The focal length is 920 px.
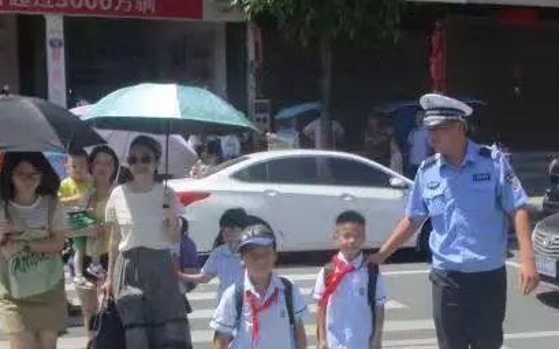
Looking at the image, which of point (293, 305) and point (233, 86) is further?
point (233, 86)

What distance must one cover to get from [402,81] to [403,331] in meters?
12.8

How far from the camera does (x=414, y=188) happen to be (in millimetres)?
5102

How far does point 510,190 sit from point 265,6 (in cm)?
935

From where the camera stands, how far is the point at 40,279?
512 cm

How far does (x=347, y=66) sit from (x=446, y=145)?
586 inches

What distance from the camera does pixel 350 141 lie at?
20.0 m

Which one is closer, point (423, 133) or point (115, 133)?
point (115, 133)

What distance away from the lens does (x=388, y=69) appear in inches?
786

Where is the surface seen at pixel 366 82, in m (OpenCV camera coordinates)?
(1.90, -1.99, 19.84)

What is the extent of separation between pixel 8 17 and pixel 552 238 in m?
13.8

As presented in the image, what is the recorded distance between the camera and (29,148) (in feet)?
16.3

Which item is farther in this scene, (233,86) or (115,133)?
(233,86)

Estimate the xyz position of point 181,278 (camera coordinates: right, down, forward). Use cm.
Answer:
(-62, 66, 582)

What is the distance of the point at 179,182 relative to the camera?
36.0ft

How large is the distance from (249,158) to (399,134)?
650 centimetres

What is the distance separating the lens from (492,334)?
16.0ft

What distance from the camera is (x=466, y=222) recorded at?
190 inches

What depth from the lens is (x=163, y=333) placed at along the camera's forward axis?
5.43m

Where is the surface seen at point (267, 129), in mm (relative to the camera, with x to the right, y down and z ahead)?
(-239, -899, 18349)

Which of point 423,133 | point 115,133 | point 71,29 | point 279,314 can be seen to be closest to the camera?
point 279,314

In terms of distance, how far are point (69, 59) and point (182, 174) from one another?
22.3 feet

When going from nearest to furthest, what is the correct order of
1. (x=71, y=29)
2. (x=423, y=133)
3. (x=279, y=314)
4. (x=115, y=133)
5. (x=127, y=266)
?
(x=279, y=314), (x=127, y=266), (x=115, y=133), (x=423, y=133), (x=71, y=29)
